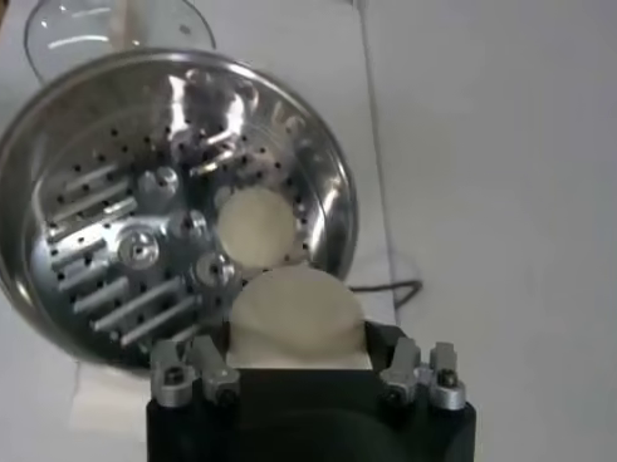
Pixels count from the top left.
<question>Does the spot at (73, 93) fall at a range of less than 50 centimeters from the camera? Format: JSON</question>
<answer>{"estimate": true}</answer>
<question>does the camera sit more than 20 centimeters from the spot at (32, 411)
Format: JSON</question>
<answer>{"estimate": true}</answer>
<question>Given 40 centimeters, is the spot at (5, 284) nearer the camera than that? Format: JSON</question>
<answer>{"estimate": true}</answer>
<question>If you stretched a string from the spot at (73, 93) straight to the spot at (453, 197), how long would it be? [cm] Format: JSON</question>
<answer>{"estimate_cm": 41.0}</answer>
<question>Tell me: the spot at (103, 313) or the spot at (74, 392), which is nearer the camera? Format: JSON</question>
<answer>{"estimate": "spot at (74, 392)"}</answer>
<question>Checking: how far is the spot at (453, 197) from my camera right now? [cm] Format: JSON</question>
<answer>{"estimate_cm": 49.1}</answer>
<question>What is the distance between the camera and the spot at (302, 67)? [cm] Format: JSON</question>
<answer>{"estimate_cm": 72.1}</answer>
